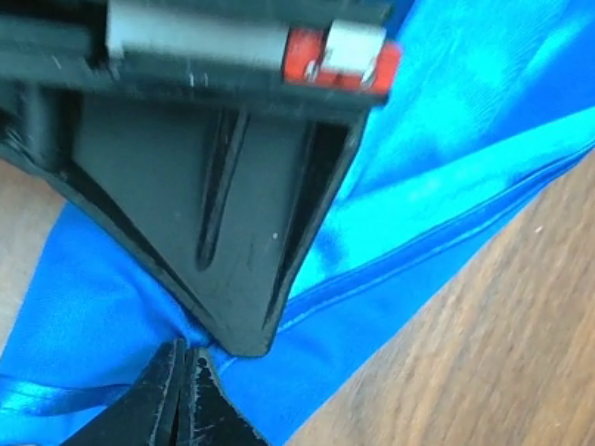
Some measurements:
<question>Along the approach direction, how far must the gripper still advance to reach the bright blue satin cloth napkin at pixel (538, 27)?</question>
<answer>8.8 centimetres</answer>
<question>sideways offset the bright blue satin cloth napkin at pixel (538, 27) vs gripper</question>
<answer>10.6 centimetres right</answer>
